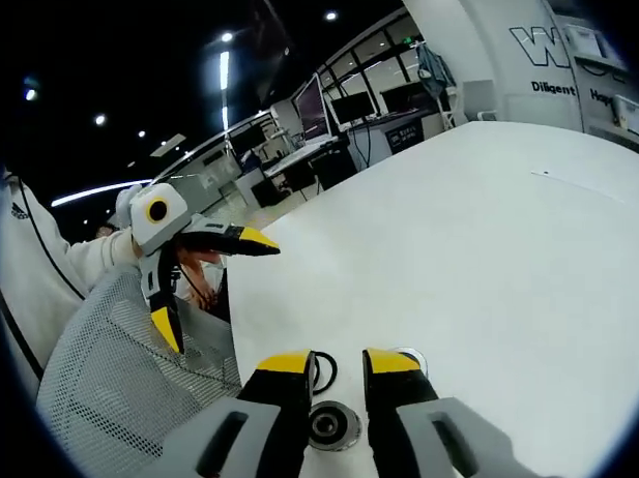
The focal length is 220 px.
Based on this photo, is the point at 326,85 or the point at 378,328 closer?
the point at 378,328

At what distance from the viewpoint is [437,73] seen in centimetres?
147.8

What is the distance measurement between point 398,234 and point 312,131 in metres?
0.684

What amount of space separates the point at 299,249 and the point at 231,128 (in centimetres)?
604.9

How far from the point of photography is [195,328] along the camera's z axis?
24.9 centimetres

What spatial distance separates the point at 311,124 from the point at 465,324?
33.88 inches

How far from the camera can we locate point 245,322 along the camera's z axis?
0.908 ft

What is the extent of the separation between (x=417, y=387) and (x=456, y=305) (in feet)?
0.465

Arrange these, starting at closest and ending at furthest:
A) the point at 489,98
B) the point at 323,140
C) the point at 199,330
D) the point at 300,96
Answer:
1. the point at 199,330
2. the point at 323,140
3. the point at 300,96
4. the point at 489,98

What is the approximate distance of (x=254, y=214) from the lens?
3.911 m

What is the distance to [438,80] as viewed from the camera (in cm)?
152.4

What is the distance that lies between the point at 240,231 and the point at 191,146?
6.136 m

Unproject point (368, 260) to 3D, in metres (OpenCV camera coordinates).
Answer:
(0.063, 0.028, 0.280)

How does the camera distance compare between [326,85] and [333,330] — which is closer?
[333,330]

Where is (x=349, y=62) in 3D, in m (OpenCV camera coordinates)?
(0.554, -3.610, 3.362)

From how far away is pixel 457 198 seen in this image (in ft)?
1.001

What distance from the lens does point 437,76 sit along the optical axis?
4.900 ft

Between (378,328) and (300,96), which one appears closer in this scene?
(378,328)

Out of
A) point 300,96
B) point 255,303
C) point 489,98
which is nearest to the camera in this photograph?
point 255,303

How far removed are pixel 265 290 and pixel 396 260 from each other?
7.73 inches

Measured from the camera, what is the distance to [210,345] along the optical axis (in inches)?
9.79

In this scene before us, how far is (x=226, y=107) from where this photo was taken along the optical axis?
4.004 m

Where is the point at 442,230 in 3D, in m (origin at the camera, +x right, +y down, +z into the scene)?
(0.164, -0.013, 0.260)
